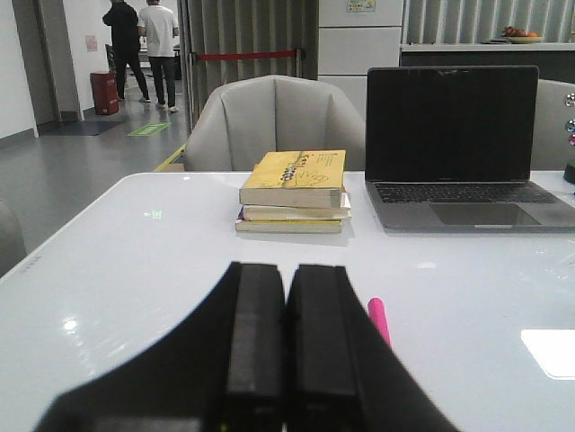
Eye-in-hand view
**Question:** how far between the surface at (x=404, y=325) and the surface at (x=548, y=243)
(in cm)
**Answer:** About 29.2 centimeters apart.

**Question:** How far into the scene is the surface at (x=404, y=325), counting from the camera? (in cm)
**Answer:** About 43.0 centimeters from the camera.

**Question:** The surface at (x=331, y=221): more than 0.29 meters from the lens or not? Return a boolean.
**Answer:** True

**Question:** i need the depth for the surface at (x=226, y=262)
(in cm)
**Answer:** Estimated at 55.6 centimeters.

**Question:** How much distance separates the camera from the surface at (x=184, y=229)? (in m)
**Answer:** The depth is 0.647 meters.

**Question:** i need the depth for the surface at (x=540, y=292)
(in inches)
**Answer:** That's 18.9 inches.

